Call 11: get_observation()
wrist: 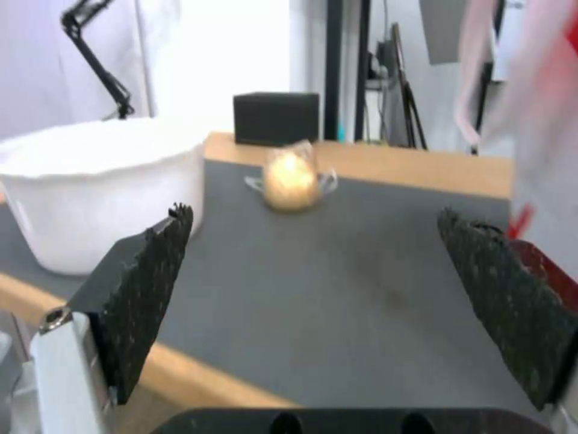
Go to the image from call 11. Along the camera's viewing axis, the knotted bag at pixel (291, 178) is 41.2 cm out.
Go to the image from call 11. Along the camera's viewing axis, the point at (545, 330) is 7.4 cm out.
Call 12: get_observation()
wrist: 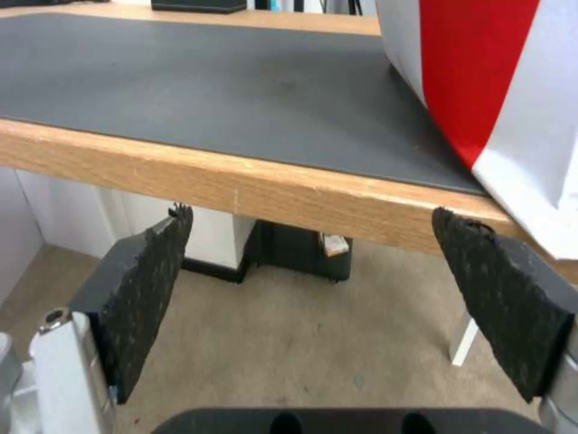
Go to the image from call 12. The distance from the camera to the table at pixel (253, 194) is 19.7 cm.
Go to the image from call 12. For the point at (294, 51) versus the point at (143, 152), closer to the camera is the point at (143, 152).
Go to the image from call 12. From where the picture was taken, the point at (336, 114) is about 25.8 cm away.
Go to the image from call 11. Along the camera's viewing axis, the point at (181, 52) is 92.4 cm out.
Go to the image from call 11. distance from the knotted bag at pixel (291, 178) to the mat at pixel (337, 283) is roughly 14.7 cm
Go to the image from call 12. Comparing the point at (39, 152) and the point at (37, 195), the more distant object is the point at (37, 195).
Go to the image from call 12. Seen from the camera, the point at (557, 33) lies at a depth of 12.4 cm.
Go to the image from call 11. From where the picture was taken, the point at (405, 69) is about 263.2 cm away.
